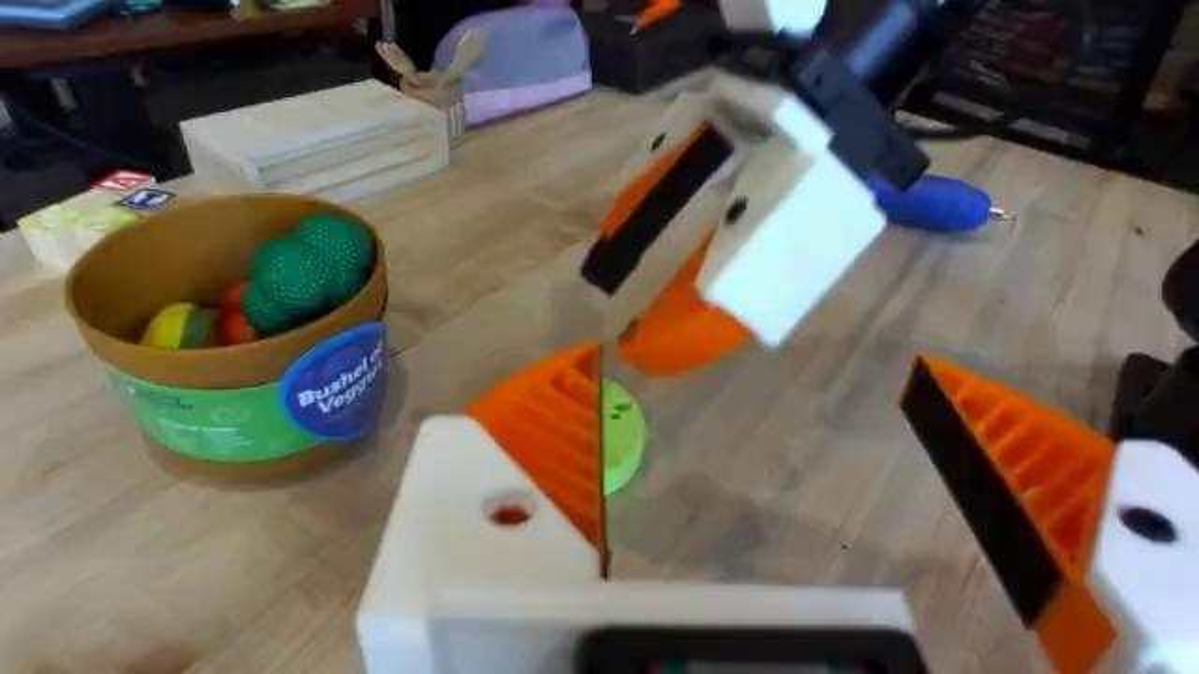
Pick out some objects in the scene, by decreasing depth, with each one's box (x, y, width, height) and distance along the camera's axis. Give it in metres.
purple fabric bag: [435, 0, 157, 125]; 0.758 m
wooden utensil holder: [401, 73, 65, 73]; 0.668 m
wooden spoon: [435, 30, 52, 60]; 0.663 m
wooden spoon: [375, 41, 45, 41]; 0.629 m
light wooden box: [182, 81, 268, 121]; 0.604 m
blue screwdriver: [867, 176, 147, 58]; 0.600 m
bright green round object: [601, 378, 47, 118]; 0.381 m
red toy vegetable: [217, 281, 42, 65]; 0.364 m
yellow toy vegetable: [141, 301, 76, 47]; 0.342 m
green toy vegetable: [242, 215, 133, 122]; 0.328 m
bright green round object: [251, 238, 79, 80]; 0.328 m
brown toy bucket: [66, 195, 322, 286]; 0.308 m

